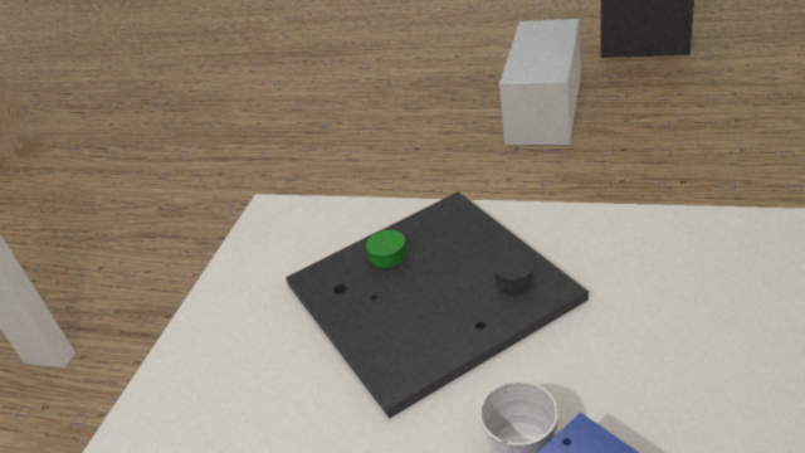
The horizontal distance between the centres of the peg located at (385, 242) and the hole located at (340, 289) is 7cm.
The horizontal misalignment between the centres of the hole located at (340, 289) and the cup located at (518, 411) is 25cm.
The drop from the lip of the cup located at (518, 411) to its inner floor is 4cm.
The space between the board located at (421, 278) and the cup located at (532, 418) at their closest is 6cm.
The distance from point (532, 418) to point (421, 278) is 20cm.
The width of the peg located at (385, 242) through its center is 4cm.
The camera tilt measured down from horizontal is 37 deg.
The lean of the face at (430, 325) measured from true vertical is 90 deg.
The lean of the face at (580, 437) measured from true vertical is 90 deg.
